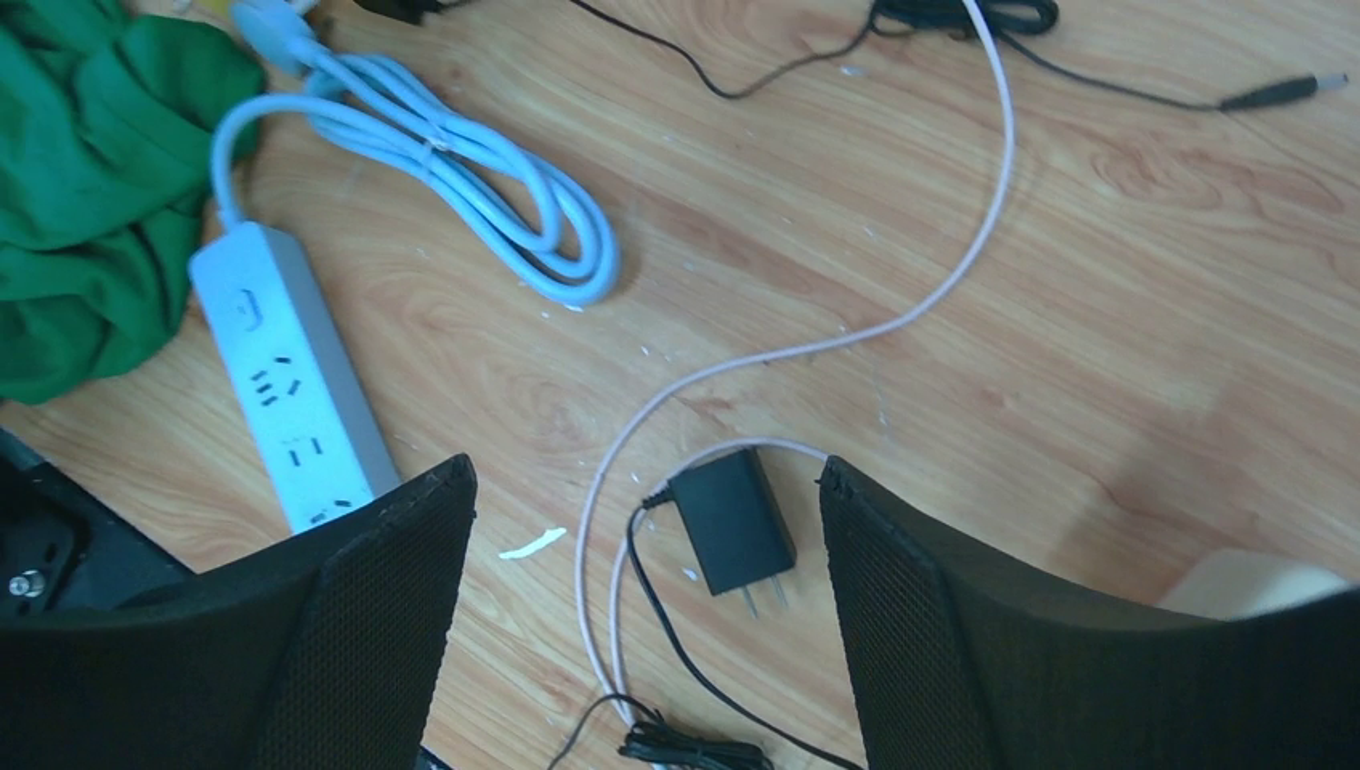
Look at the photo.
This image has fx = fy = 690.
Tell me which of the green cloth and the black adapter at (720, 490) is more distant from the lens.
green cloth
Edge to edge, how wide is the black adapter at (720, 490) (millimetres)? Digits only.
35
